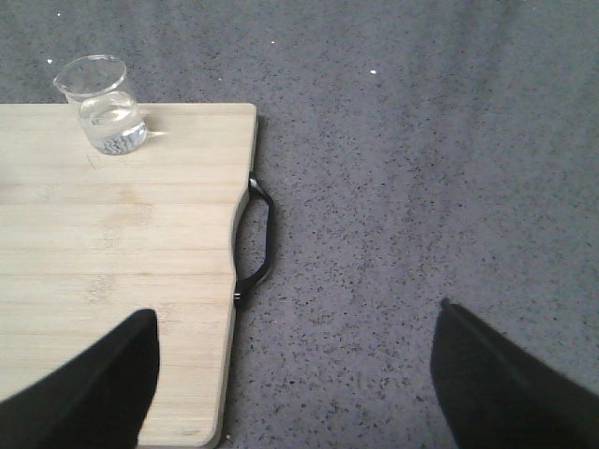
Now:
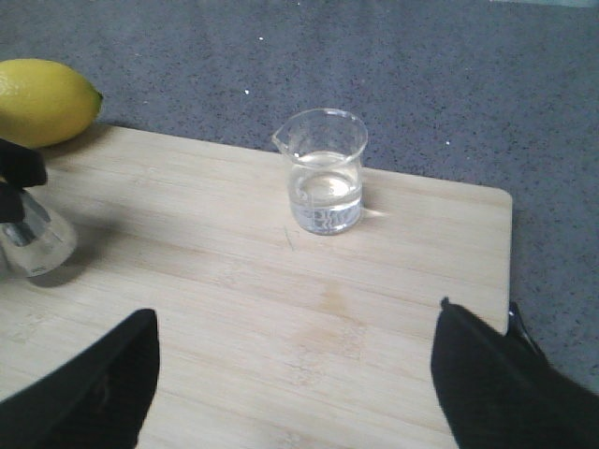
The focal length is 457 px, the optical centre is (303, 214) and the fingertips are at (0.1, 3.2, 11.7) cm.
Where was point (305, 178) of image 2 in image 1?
[95, 114]
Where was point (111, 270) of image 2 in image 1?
out of view
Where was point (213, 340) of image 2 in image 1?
[35, 237]
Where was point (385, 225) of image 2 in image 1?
[166, 140]
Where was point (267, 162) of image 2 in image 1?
[69, 111]
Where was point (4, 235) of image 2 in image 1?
out of view
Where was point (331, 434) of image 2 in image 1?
[128, 269]
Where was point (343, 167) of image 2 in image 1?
[119, 99]
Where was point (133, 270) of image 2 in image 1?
out of view
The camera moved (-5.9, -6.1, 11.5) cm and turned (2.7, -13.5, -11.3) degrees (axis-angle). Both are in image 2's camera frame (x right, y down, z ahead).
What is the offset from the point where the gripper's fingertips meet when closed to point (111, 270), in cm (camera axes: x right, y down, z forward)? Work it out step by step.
Same point in image 1: out of view, so can't triangulate
Estimated depth ≈ 27.0 cm
Right of the camera = (x − centre x) × depth / focal length = (111 − 303) × 27.0 / 457 = -11.3 cm
Down from the camera = (y − centre y) × depth / focal length = (270 − 214) × 27.0 / 457 = 3.3 cm
From the fingertips = (right, down, depth) − fingertips = (-11.3, 3.3, 27.0) − (0.1, 3.2, 11.7) = (-11.4, 0.1, 15.3) cm
Between the fingers? no
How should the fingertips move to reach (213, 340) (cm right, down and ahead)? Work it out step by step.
Same point in image 1: (35, 237)
Lens distortion: small
Without the rotation = (35, 237) rotated by (-2.7, 13.5, 11.3) degrees = (162, 217)
Parallax in y = 217 − 340 = -123 px
Pixels from centre = 217 − 214 = 3 px
Depth = (focal length × move down − pixels from centre × move ahead) / parallax = (457 × (-6.1) − 3 × 11.5) / (-123) = (-2787.7 − 34.5) / (-123) = -2822.2 / (-123) = 22.9 cm
Right of the camera = (x − centre x) × depth / focal length = (213 − 303) × 22.9 / 457 = -4.5 cm
Down from the camera = (y − centre y) × depth / focal length = (340 − 214) × 22.9 / 457 = 6.3 cm
From the fingertips = (right, down, depth) − fingertips = (-4.5, 6.3, 22.9) − (0.1, 3.2, 11.7) = (-4.6, 3.1, 11.2) cm
Between the fingers? no
